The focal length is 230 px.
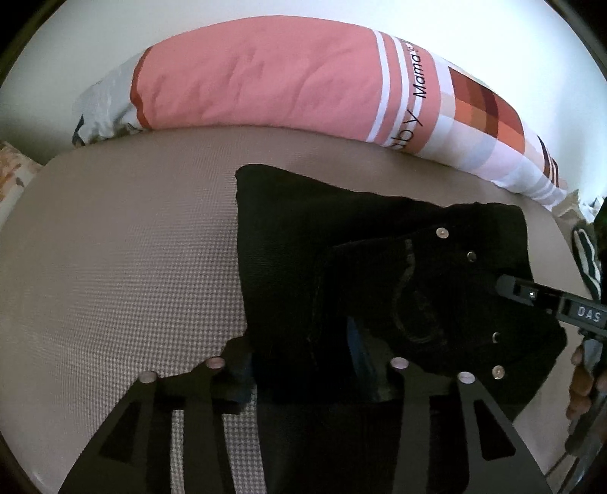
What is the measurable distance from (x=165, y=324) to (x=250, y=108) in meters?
0.23

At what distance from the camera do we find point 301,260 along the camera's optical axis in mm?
116

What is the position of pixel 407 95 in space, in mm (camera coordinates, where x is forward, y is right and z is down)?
(193, 114, -178)

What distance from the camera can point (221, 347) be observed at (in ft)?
0.41

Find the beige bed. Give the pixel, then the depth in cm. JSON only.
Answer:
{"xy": [114, 247], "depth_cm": 14.2}

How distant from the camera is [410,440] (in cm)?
4.2

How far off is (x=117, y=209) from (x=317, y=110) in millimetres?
229

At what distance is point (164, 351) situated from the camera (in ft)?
0.38

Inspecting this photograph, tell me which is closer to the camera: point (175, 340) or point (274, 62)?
point (175, 340)

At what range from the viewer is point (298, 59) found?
0.18m

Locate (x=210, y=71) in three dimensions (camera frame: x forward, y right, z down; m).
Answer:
(0.180, -0.102, -0.203)

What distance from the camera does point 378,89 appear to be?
194 millimetres

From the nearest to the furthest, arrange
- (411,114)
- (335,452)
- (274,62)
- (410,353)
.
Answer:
(335,452) < (410,353) < (274,62) < (411,114)

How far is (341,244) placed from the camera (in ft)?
0.43

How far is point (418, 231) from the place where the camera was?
150 mm

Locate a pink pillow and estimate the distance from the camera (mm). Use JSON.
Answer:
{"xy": [266, 87], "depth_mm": 200}

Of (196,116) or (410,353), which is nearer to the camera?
(410,353)

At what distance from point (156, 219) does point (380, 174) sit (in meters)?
0.23

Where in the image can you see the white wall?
[474,34]

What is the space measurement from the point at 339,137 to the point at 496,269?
229 mm

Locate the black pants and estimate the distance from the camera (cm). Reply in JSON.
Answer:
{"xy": [379, 273], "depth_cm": 13.0}
